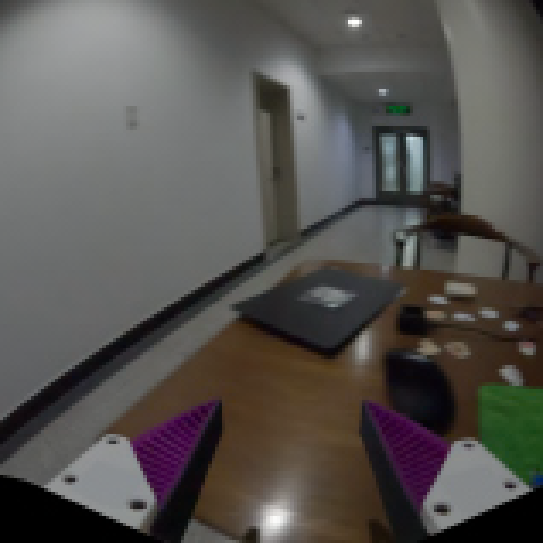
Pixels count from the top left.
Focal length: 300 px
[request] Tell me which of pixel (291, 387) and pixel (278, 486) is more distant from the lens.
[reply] Pixel (291, 387).
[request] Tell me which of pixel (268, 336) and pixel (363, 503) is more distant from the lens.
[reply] Pixel (268, 336).
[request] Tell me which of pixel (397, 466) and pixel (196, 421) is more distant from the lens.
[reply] Pixel (196, 421).
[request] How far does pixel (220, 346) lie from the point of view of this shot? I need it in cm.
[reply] 45.0 cm.
